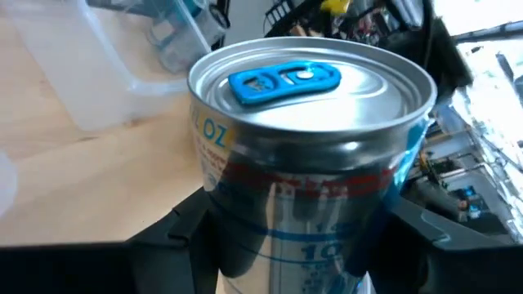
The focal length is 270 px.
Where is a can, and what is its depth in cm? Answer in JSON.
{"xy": [311, 105], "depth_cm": 6.7}
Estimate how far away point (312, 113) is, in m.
0.064
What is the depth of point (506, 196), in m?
3.391
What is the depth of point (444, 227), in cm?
6.5
